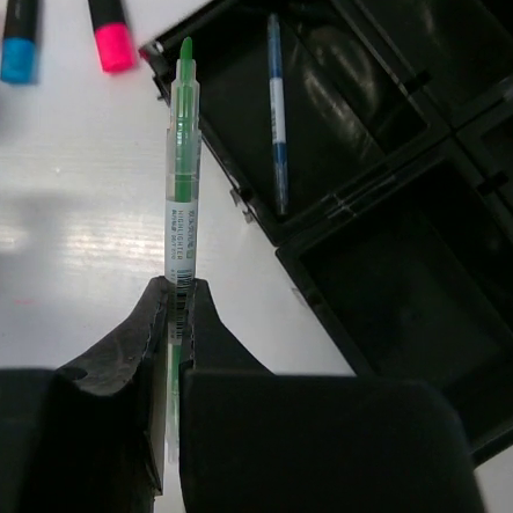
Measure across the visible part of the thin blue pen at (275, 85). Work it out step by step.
True size ~ 15.3 cm
Opposite edges: (272, 14), (283, 214)
Size in pixels = sqrt((283 - 272)**2 + (214 - 14)**2) = 200 px
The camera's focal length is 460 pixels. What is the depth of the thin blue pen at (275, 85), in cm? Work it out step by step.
Depth = focal length * true size / size in pixels = 460 * 15.3 / 200 = 35.2 cm
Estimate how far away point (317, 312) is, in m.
0.254
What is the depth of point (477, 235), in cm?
27.4
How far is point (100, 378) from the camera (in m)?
0.071
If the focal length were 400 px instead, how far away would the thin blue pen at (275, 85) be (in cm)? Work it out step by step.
Depth = focal length * true size / size in pixels = 400 * 15.3 / 200 = 30.6 cm
